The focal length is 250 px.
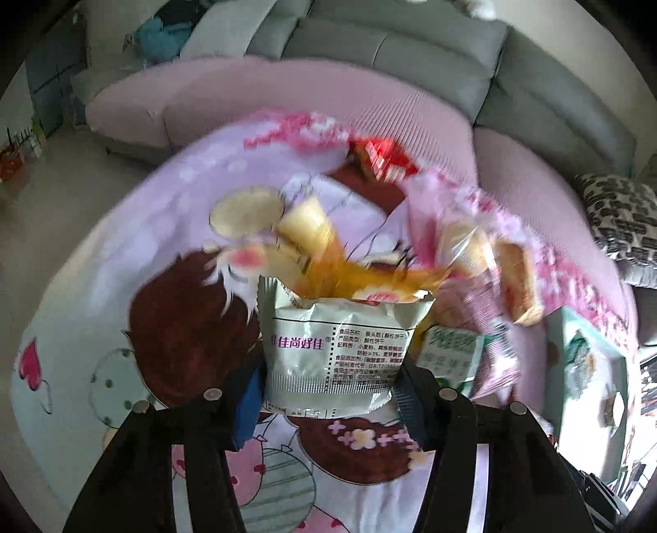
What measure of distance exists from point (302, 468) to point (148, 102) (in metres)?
0.894

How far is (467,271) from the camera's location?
8.02 inches

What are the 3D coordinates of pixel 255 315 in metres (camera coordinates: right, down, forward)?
(-0.051, 0.023, 0.172)

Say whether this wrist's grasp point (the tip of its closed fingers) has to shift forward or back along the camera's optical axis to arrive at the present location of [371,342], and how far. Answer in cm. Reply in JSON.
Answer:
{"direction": "back", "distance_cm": 3.4}

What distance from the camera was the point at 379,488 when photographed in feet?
0.413

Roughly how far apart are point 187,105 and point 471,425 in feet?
2.363

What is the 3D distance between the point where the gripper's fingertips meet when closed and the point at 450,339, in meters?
0.084

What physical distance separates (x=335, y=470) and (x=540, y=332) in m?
0.259

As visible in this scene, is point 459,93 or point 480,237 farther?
point 459,93

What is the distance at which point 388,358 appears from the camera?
9.6 cm

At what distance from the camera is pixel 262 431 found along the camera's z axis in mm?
137

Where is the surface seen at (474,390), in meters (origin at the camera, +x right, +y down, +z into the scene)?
(0.110, 0.081, 0.152)

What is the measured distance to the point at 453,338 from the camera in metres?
0.150

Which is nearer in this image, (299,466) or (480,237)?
(299,466)

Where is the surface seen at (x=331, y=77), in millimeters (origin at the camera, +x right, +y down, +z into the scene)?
(10, -530, 494)

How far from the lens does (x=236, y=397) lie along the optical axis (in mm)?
74

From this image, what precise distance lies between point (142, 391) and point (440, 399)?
0.572ft

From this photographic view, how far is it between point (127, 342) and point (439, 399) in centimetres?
19.3

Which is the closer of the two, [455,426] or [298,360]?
[455,426]

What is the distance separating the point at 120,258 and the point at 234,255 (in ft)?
0.366

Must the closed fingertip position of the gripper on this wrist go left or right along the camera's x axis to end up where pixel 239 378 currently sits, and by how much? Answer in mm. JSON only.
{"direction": "left", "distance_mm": 32}

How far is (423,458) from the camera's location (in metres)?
0.140

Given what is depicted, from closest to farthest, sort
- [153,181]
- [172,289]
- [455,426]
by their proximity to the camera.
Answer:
[455,426]
[172,289]
[153,181]

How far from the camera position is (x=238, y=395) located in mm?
75

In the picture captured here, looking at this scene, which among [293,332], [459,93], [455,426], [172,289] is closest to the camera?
[455,426]

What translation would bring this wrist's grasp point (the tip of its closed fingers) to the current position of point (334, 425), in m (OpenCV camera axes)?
(0.005, 0.060, 0.017)

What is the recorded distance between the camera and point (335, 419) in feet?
0.494
